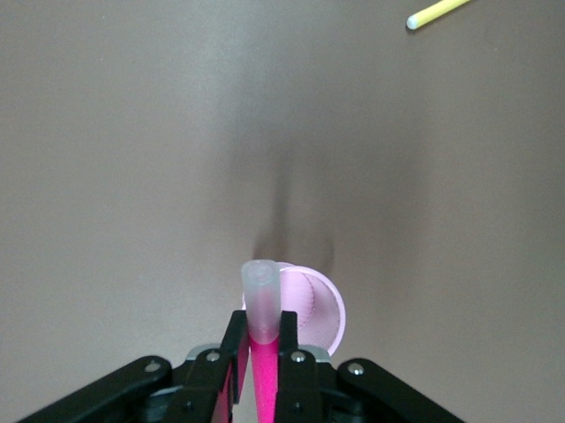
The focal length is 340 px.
The distance from the camera to the pink marker near (262, 348) is 0.145 m.
The front-to-back separation from the spot at pixel (195, 361) back to the spot at pixel (173, 95) is 0.263 m.
From where the picture was taken, the pink cup near (320, 308) is about 0.358 m away.
The photo places the spot at pixel (37, 42) at a depth of 0.363 m.
From the pink cup near (320, 308) to the spot at pixel (193, 335) it is 0.139 m.
As far as I can tell, the spot at pixel (278, 303) is 0.143 m from the camera.
Of the two, the spot at pixel (508, 210) and the spot at pixel (193, 335), the one nearest the camera is the spot at pixel (193, 335).
The camera is separated from the spot at pixel (141, 68) by 0.377 m.
